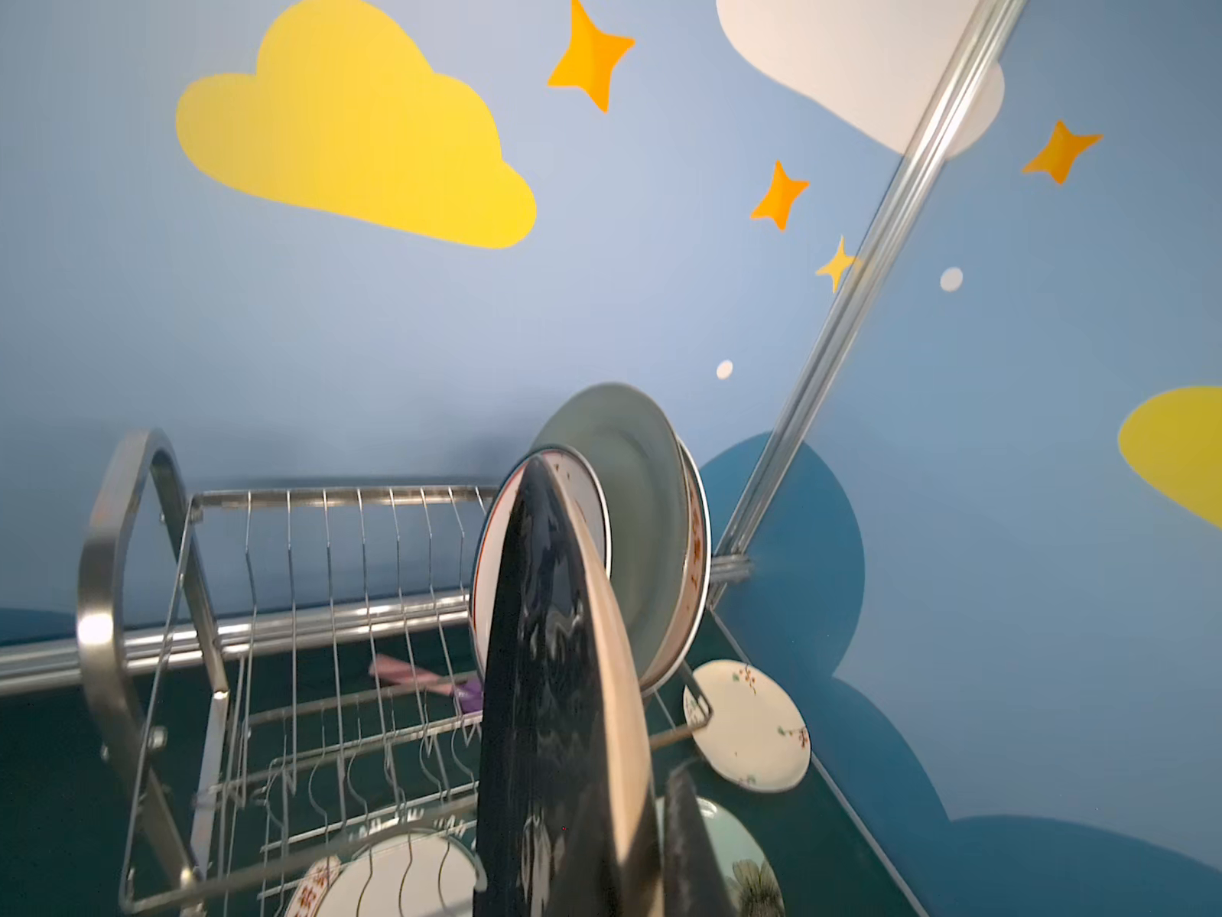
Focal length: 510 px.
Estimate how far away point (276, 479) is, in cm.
51.1
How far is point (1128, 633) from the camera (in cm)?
51.0
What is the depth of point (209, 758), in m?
0.399
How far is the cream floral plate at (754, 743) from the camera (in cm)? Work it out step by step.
Actual span ≈ 17.6 cm
Edge pixels: (751, 788), (753, 667)
Span in pixels = √((753 - 751)² + (788 - 667)²) = 121 px
Depth = focal length × actual span / span in pixels = 510 × 17.6 / 121 = 74.2 cm
